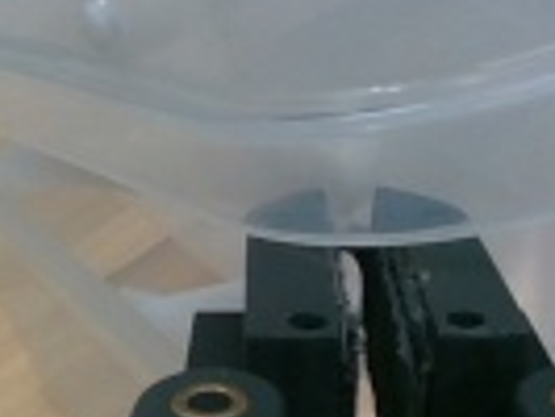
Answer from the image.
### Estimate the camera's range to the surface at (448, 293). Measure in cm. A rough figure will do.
9 cm

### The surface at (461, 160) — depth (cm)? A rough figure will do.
10 cm

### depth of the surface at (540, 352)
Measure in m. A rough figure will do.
0.08 m

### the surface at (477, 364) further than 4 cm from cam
yes

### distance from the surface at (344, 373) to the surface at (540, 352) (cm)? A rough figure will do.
2 cm

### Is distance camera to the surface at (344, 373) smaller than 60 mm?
no

